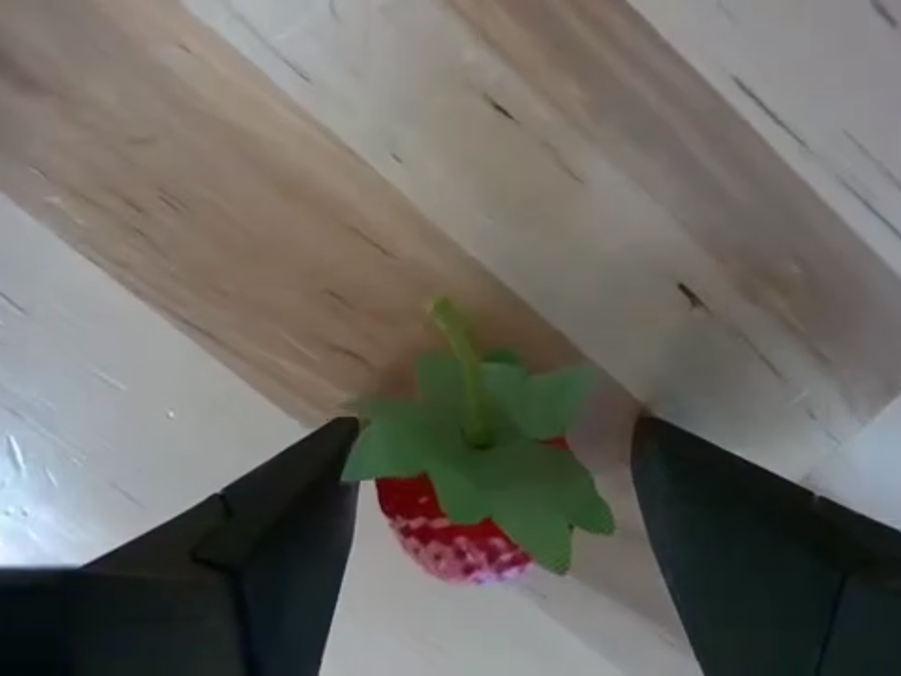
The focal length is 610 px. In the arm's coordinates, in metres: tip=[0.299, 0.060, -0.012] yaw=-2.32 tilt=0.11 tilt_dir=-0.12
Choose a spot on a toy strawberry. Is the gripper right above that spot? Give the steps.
Toy strawberry: pixel (477, 477)
Where the gripper would land: (509, 450)
Gap right in the image ≈ -0.005 m
Gap up in the image ≈ 0.005 m (measured parallel to the ground, though from here the point appears below the landing spot)
Image right, in the arm's axes = (cos(yaw), sin(yaw)) = (cos(-2.32), sin(-2.32)) = (-0.681, -0.732)
Image up, in the arm's axes = (-sin(yaw), cos(yaw)) = (0.732, -0.681)
Move = gap right · image right + gap up · image up = -0.005 · (-0.681, -0.732) + 0.005 · (0.732, -0.681) = (0.007, 0.000) m
Goal = tip + move = (0.299, 0.060) + (0.007, 0.000) = (0.306, 0.060) m
Distance to move = √(0.007² + 0.000²) = 0.007 m
Lined up (within 0.02 m)? 0.007 < 0.02, so yes
